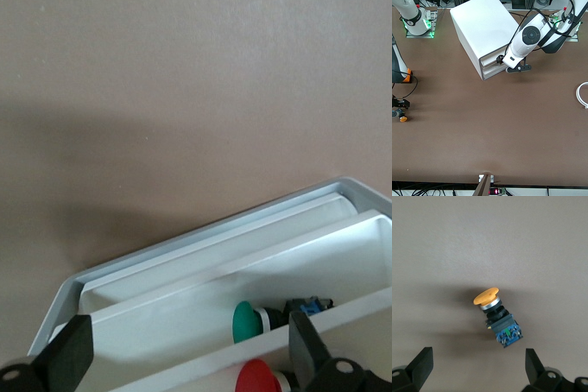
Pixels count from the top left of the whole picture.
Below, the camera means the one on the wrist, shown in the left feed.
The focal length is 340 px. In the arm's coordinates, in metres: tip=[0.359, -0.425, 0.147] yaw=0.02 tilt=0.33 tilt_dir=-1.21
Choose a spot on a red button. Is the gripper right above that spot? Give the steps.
Red button: pixel (258, 383)
Where the gripper would land: (181, 196)
Gap right in the picture ~ 0.030 m
Gap up in the picture ~ -0.025 m
Picture right, in the arm's axes = (cos(yaw), sin(yaw)) = (cos(0.02), sin(0.02)) = (1.000, 0.020)
Picture up, in the arm's axes = (-sin(yaw), cos(yaw)) = (-0.020, 1.000)
Move = gap right * picture right + gap up * picture up = 0.030 * (1.000, 0.020) + (-0.025) * (-0.020, 1.000) = (0.030, -0.024) m
Goal = tip + move = (0.359, -0.425) + (0.030, -0.024) = (0.389, -0.449) m
Length of the move = sqrt(0.030**2 + (-0.024)**2) = 0.038 m
Lined up (within 0.02 m)? 0.038 >= 0.02, so no
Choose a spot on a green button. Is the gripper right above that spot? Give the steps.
Green button: pixel (246, 320)
Where the gripper would land: (181, 196)
Gap right in the picture ~ 0.038 m
Gap up in the picture ~ -0.048 m
Picture right, in the arm's axes = (cos(yaw), sin(yaw)) = (cos(0.02), sin(0.02)) = (1.000, 0.020)
Picture up, in the arm's axes = (-sin(yaw), cos(yaw)) = (-0.020, 1.000)
Move = gap right * picture right + gap up * picture up = 0.038 * (1.000, 0.020) + (-0.048) * (-0.020, 1.000) = (0.039, -0.047) m
Goal = tip + move = (0.359, -0.425) + (0.039, -0.047) = (0.398, -0.472) m
Length of the move = sqrt(0.039**2 + (-0.047)**2) = 0.061 m
Lined up (within 0.02 m)? 0.061 >= 0.02, so no
